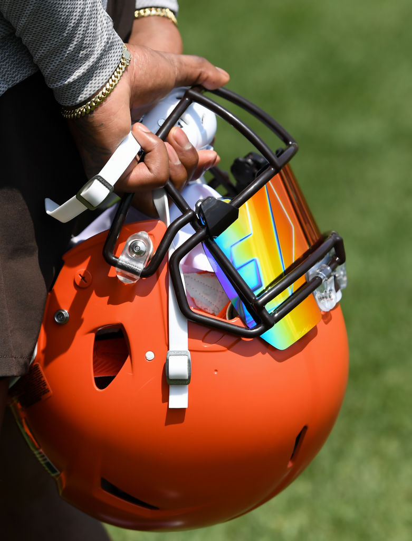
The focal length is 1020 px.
- Tell me the actual length of the gold chain bracelet located at (102,92). (in centimeters)
- 7.2 centimetres
